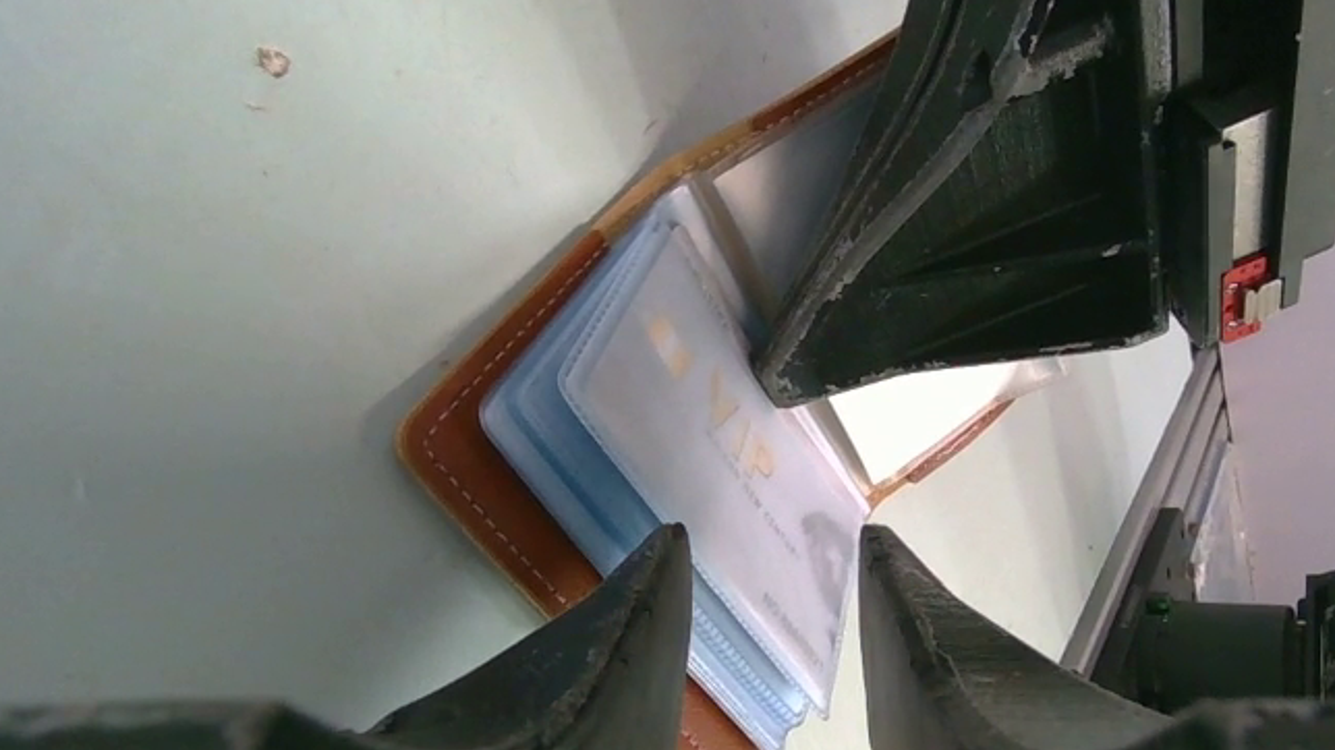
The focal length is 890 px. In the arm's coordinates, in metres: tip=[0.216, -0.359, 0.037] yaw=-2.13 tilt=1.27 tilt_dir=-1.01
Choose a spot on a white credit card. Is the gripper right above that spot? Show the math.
White credit card: at (720, 456)
Going straight down, the gripper lands at: (635, 548)
Offset right in the image ≈ 0.009 m
Offset up in the image ≈ 0.017 m
Image right, in the arm's axes = (cos(yaw), sin(yaw)) = (cos(-2.13), sin(-2.13)) = (-0.531, -0.848)
Image up, in the arm's axes = (-sin(yaw), cos(yaw)) = (0.848, -0.531)
Move = offset right * image right + offset up * image up = 0.009 * (-0.531, -0.848) + 0.017 * (0.848, -0.531) = (0.010, -0.017) m
Goal = tip + move = (0.216, -0.359) + (0.010, -0.017) = (0.226, -0.376) m
Length of the move = sqrt(0.010^2 + (-0.017)^2) = 0.01972 m
Lined up (within 0.02 m)? 0.01972 < 0.02, so yes
